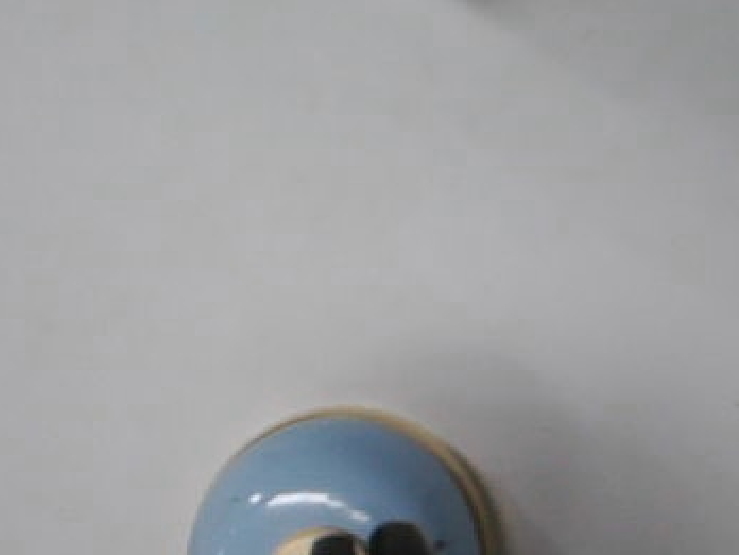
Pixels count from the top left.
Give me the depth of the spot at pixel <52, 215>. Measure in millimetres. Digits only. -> 235
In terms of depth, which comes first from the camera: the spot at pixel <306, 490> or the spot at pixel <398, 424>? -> spot at pixel <306, 490>
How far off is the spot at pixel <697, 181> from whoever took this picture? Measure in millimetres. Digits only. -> 221
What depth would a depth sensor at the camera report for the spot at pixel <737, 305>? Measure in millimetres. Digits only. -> 217
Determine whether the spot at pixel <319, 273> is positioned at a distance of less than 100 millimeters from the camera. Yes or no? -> no
